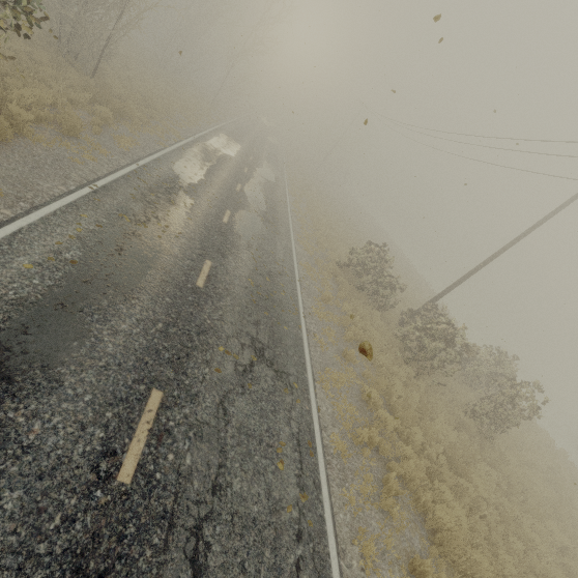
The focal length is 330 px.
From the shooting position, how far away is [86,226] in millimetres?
7768

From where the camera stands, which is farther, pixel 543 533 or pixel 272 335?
pixel 543 533

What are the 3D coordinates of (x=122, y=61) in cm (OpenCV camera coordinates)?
(-1160, -1595, 2320)

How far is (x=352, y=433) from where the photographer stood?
8423mm

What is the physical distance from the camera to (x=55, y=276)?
243 inches

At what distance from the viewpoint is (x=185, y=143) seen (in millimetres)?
18255

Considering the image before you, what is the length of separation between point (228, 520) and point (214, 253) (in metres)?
7.36

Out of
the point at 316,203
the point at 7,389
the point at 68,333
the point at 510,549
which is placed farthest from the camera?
the point at 316,203

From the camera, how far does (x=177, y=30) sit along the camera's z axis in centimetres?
3103

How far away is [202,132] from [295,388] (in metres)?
21.0

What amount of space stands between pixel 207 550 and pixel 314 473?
2.67 metres

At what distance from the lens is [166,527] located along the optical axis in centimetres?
430

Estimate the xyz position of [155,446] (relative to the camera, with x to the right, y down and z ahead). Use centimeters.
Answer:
(-192, 228, 495)

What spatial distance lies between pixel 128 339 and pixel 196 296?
7.70 ft

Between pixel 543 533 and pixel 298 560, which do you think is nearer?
pixel 298 560

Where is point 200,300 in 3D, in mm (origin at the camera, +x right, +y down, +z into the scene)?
(-2156, 276, 8210)

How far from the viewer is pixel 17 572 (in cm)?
330

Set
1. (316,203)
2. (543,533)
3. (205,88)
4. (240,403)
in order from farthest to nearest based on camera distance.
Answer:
1. (205,88)
2. (316,203)
3. (543,533)
4. (240,403)

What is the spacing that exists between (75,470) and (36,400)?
3.51 ft

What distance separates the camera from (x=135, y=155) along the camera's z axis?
12970mm

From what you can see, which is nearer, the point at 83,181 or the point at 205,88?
the point at 83,181

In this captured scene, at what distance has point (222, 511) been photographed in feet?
16.0

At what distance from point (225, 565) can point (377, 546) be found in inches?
138
